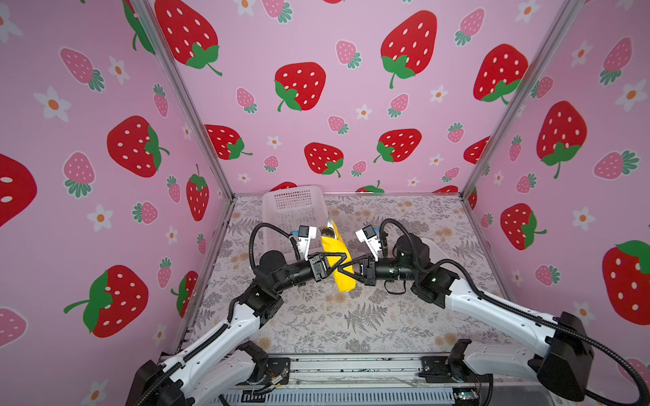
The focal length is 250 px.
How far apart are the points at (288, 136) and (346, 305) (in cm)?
72.2
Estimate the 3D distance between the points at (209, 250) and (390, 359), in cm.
84.8
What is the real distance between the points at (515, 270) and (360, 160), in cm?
75.8
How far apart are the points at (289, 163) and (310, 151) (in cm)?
12.8
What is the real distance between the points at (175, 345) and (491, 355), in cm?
96.1
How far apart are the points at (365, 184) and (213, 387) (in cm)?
98.9
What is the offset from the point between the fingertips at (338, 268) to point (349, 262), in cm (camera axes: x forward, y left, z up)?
-0.8, -3.0, 1.8
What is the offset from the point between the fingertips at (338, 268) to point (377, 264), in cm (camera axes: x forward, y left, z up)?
-4.3, -9.9, 2.0
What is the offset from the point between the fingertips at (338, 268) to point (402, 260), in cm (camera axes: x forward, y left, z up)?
-9.2, -14.6, 3.8
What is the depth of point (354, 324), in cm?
84.5
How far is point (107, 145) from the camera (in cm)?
60.3
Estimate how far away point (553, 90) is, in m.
0.784
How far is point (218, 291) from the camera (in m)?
0.924
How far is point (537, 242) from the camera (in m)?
0.849
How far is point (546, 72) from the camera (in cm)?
81.2
